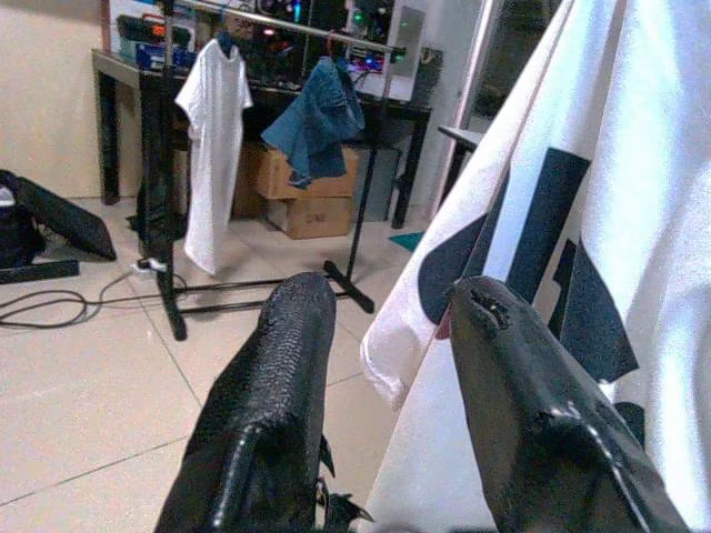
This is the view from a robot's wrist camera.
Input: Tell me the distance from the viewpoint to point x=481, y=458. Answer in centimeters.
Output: 7.5 centimeters
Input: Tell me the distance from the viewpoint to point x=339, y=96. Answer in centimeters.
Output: 127.2 centimeters
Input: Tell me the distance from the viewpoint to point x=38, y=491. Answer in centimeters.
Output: 83.1 centimeters
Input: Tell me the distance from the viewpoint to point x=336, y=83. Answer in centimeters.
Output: 126.0 centimeters
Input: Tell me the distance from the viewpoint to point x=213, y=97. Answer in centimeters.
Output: 112.6 centimeters
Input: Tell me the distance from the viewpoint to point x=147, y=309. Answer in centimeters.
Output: 132.3 centimeters
